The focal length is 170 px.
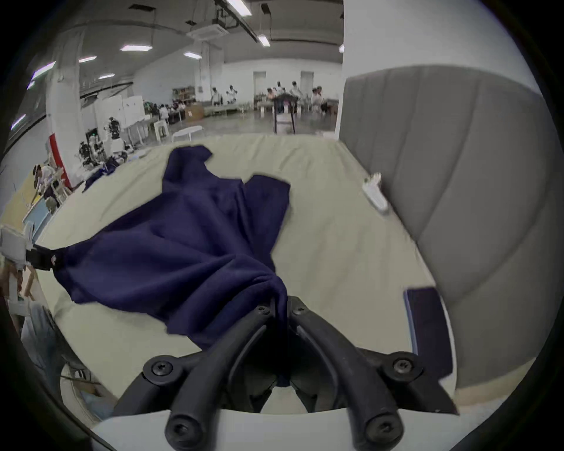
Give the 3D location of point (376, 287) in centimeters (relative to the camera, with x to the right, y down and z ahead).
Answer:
(14.6, 9.4, 22.0)

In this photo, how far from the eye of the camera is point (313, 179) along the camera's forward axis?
1.481 ft

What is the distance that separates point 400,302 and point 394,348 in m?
0.074

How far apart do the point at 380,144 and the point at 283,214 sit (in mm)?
375

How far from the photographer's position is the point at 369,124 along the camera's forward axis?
1.489 feet

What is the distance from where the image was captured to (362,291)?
21.6cm

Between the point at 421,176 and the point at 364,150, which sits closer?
the point at 421,176

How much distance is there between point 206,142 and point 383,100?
85.0cm

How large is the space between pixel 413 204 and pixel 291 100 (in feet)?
9.805

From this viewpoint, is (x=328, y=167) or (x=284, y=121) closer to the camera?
(x=328, y=167)

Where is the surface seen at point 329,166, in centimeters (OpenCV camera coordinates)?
(16.1, -20.4, 53.1)

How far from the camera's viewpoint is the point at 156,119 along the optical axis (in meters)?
3.494

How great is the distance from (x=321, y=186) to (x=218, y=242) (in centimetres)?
30.0

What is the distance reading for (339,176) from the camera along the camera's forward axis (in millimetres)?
476

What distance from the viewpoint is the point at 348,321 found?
18.6 centimetres

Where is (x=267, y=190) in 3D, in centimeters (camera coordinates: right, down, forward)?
(-3.2, -7.8, 36.6)

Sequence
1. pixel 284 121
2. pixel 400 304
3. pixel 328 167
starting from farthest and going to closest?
pixel 284 121, pixel 328 167, pixel 400 304

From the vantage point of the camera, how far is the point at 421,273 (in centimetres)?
22.8

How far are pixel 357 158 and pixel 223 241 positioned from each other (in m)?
0.601

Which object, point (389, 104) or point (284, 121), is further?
point (284, 121)

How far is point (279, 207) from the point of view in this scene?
1.102 feet

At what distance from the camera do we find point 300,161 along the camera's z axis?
54.7 centimetres

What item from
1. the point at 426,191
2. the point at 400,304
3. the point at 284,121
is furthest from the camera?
the point at 284,121
